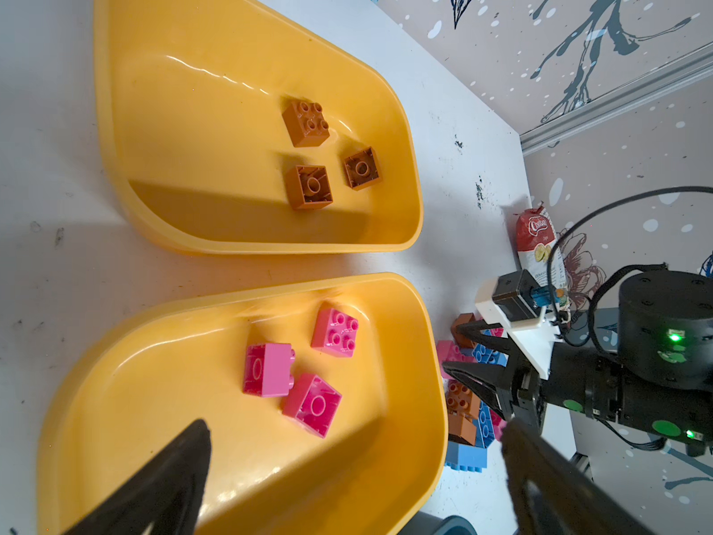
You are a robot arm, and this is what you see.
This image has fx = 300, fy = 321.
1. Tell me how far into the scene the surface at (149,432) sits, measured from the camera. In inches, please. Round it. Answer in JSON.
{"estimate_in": 7}
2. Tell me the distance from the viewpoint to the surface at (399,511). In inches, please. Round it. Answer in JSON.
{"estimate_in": 8}
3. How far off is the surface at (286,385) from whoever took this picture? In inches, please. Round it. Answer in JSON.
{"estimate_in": 8}
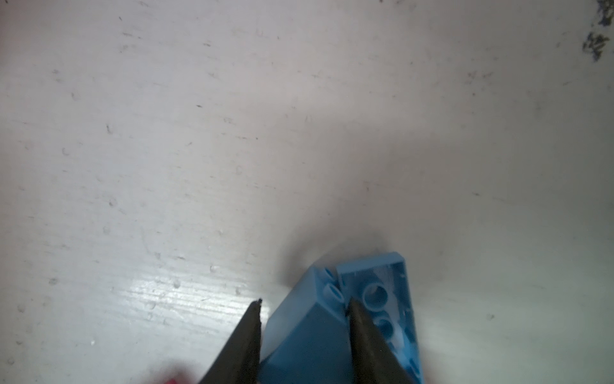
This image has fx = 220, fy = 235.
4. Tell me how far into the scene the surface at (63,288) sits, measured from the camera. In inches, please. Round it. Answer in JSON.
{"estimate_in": 4}
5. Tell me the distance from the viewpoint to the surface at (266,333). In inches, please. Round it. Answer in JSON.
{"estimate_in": 4}
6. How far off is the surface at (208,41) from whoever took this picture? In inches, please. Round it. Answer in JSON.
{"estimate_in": 4}
